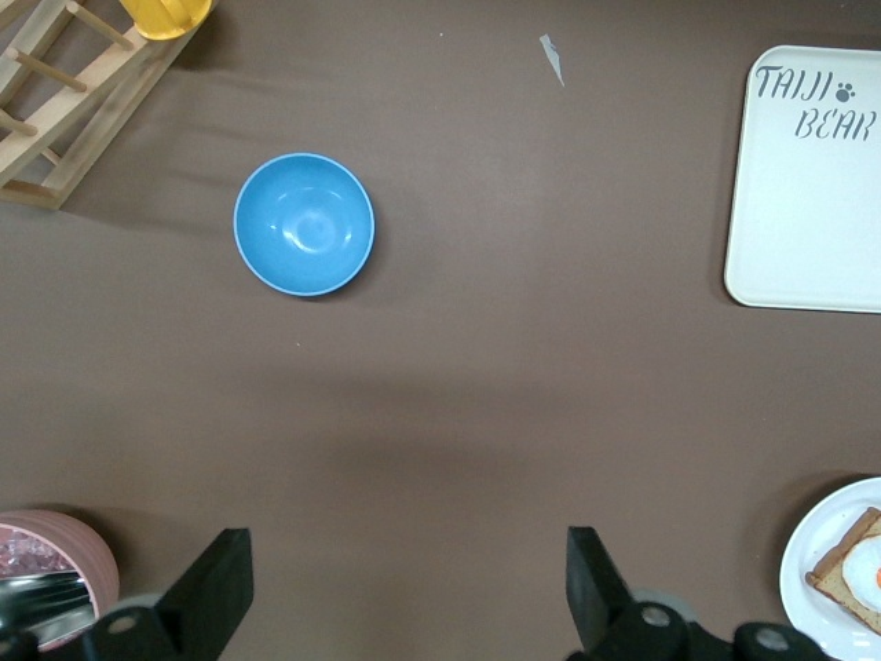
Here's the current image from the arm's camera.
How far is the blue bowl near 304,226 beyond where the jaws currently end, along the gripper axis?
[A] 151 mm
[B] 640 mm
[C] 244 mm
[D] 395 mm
D
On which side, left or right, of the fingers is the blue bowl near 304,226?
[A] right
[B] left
B
